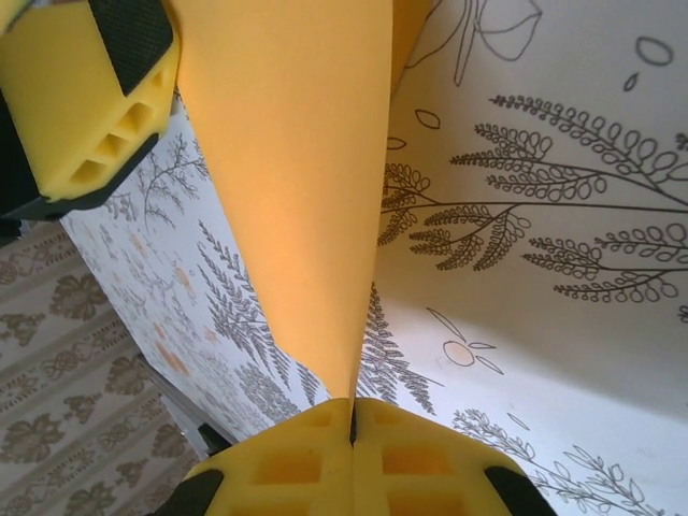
depth from camera for pixel 456,445 Answer: 69 mm
depth from camera for pixel 335,87 Answer: 77 mm
depth from camera for the sheet at 290,161 Answer: 95 mm
depth from camera for pixel 81,453 Answer: 598 mm
depth from camera for pixel 99,400 Answer: 606 mm
